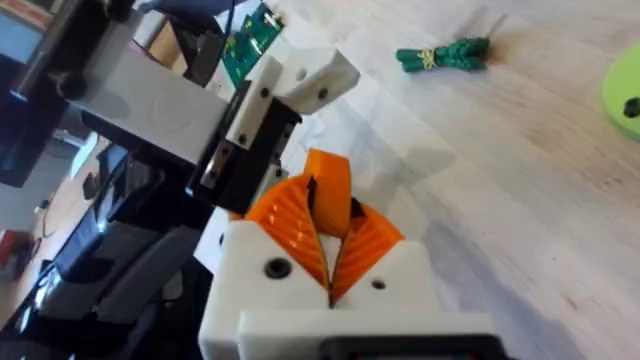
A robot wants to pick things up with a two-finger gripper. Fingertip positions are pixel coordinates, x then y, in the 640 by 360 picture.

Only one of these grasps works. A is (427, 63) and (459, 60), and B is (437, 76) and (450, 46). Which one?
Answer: B

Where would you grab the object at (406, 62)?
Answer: [[439, 80], [448, 42]]

